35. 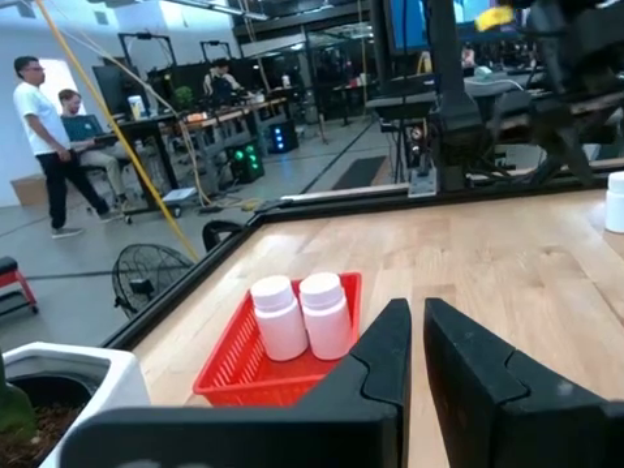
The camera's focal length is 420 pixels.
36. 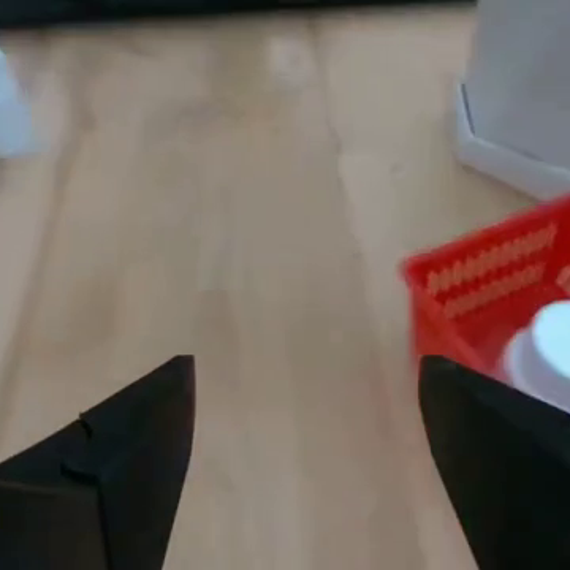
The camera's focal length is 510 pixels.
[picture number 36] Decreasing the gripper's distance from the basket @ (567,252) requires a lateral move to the right.
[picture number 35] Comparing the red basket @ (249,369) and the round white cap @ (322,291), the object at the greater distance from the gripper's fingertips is the red basket.
